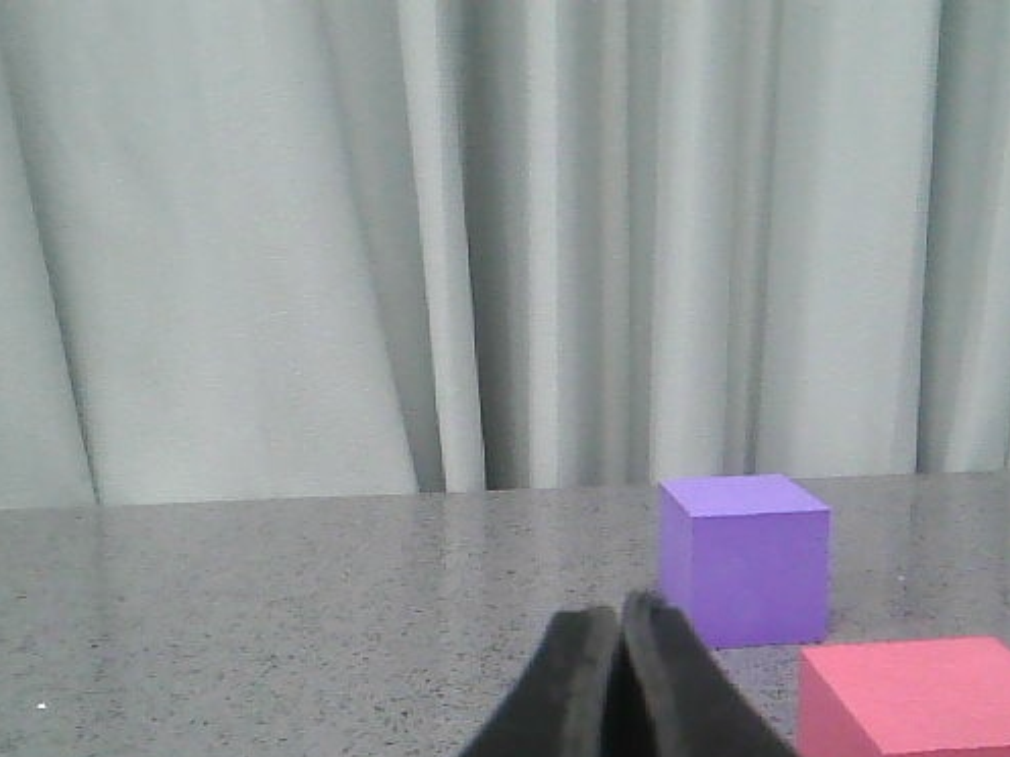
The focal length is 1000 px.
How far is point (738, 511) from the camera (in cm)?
41.8
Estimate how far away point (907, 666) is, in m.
0.277
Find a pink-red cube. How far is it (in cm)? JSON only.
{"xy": [945, 737], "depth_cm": 24.0}
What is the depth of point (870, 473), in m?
0.718
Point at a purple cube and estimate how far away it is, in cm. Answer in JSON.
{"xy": [746, 538], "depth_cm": 41.6}
